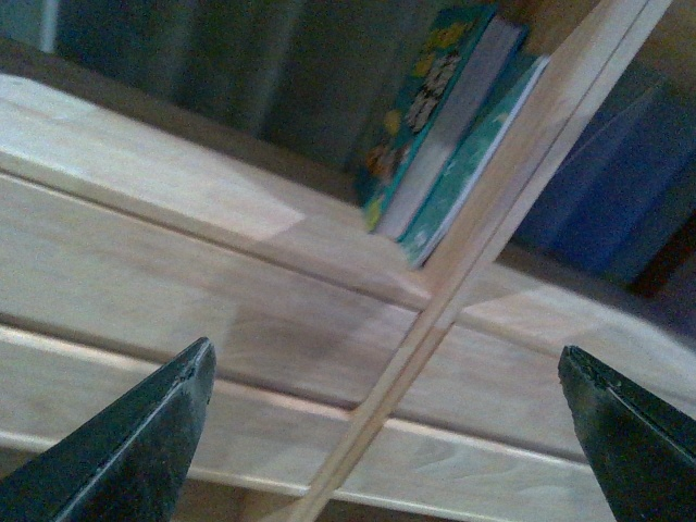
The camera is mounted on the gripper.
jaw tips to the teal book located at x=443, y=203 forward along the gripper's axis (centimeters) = 33.6
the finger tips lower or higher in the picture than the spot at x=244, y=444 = higher
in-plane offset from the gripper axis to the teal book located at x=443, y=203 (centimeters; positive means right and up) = +8.9, -9.6
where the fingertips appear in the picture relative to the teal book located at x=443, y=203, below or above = below
